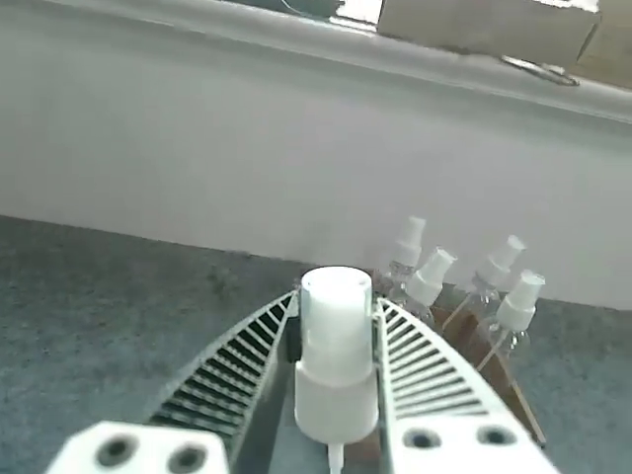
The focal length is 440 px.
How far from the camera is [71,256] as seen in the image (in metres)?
0.457

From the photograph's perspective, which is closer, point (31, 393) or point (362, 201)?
point (31, 393)

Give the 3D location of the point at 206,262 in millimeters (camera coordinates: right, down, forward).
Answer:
(-120, 30, 494)

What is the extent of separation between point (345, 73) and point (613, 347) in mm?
421

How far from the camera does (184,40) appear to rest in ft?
1.364

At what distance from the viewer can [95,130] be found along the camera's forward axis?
456mm

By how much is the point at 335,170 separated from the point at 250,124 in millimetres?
102

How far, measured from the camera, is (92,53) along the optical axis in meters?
0.420

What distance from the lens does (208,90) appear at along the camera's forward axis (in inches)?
17.29

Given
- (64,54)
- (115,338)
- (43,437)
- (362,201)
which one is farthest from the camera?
(362,201)

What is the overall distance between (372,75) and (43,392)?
0.382 meters

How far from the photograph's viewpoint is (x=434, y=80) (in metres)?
0.412

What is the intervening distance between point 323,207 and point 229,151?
120mm

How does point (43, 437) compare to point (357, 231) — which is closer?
point (43, 437)

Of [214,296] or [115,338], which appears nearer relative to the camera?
[115,338]

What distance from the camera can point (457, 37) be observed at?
1.284 ft

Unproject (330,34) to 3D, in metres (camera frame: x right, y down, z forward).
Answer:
(0.013, -0.176, 0.391)

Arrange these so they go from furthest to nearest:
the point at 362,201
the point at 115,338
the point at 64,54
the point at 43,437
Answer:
1. the point at 362,201
2. the point at 64,54
3. the point at 115,338
4. the point at 43,437

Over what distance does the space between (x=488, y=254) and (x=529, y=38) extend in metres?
0.250

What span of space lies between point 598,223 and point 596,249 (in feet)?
0.117

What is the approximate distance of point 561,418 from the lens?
15.32 inches

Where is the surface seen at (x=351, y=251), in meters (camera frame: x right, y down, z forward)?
(0.043, 0.019, 0.537)

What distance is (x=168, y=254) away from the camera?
49.4 centimetres
